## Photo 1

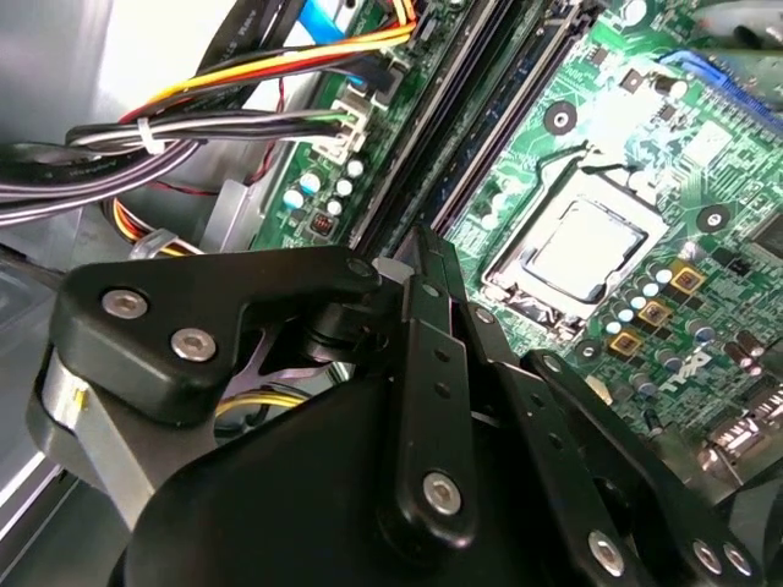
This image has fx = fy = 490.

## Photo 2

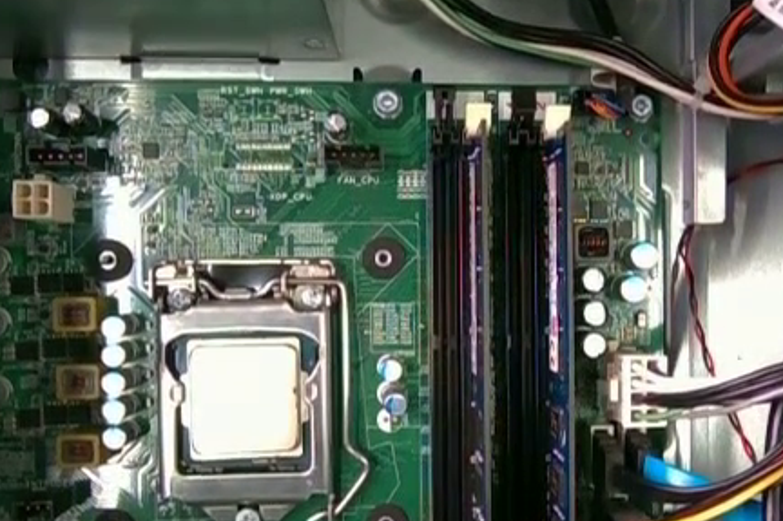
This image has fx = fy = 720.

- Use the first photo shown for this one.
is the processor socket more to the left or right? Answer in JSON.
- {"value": "right"}
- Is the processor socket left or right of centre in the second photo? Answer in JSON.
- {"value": "left"}
